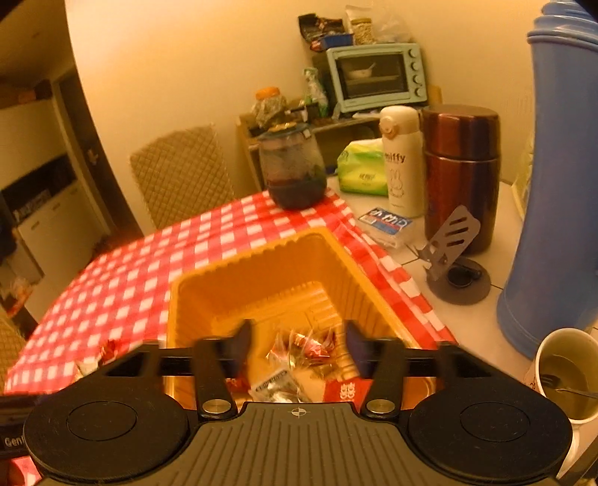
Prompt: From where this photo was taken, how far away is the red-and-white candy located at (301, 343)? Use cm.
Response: 29.0

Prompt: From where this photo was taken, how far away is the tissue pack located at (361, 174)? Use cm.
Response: 54.2

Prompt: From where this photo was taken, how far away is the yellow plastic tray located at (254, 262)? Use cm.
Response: 35.4

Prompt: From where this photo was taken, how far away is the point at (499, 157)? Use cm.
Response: 26.9

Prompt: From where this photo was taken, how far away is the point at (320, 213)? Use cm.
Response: 52.6

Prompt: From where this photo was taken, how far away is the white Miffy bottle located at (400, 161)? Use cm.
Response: 39.6

